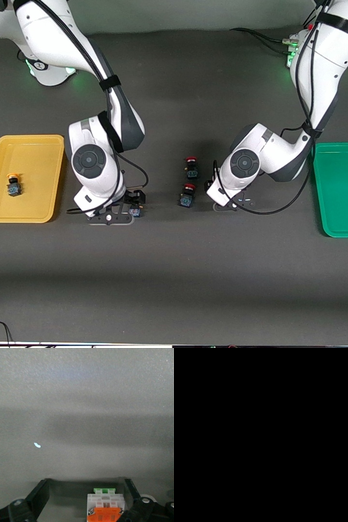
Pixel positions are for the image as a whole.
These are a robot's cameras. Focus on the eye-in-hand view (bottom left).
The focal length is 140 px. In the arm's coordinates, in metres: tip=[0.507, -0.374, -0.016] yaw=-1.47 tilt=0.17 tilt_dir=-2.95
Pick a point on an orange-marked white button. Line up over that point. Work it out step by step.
Orange-marked white button: at (104, 512)
Going straight down, the gripper lands at: (87, 489)
Gap right in the image ≈ 0.017 m
Gap up in the image ≈ 0.000 m
Image right, in the arm's axes = (cos(yaw), sin(yaw)) = (cos(-1.47), sin(-1.47)) = (0.101, -0.995)
Image up, in the arm's axes = (-sin(yaw), cos(yaw)) = (0.995, 0.101)
Move = gap right * image right + gap up * image up = 0.017 * (0.101, -0.995) + 0.000 * (0.995, 0.101) = (0.002, -0.017) m
New position = tip + move = (0.507, -0.374) + (0.002, -0.017) = (0.509, -0.391) m
Length of the move = sqrt(0.002^2 + (-0.017)^2) = 0.017 m
Already lined up (within 0.02 m)? 0.017 < 0.02, so yes
